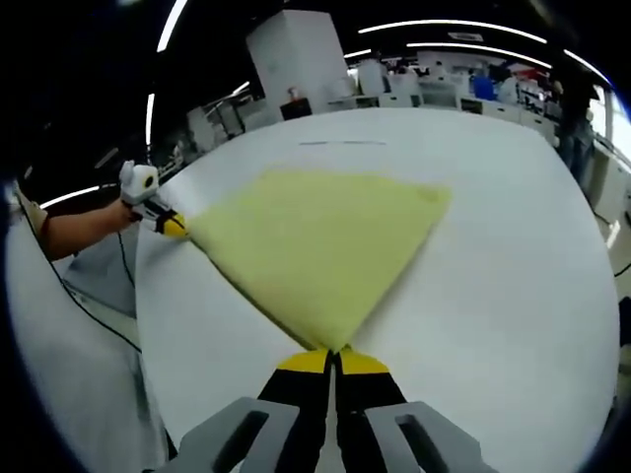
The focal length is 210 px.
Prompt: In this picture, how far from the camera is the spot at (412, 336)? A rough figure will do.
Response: About 5 in.

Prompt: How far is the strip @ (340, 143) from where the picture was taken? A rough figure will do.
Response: The depth is 18 in.

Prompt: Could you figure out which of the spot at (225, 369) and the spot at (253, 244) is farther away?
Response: Farther: the spot at (253, 244)

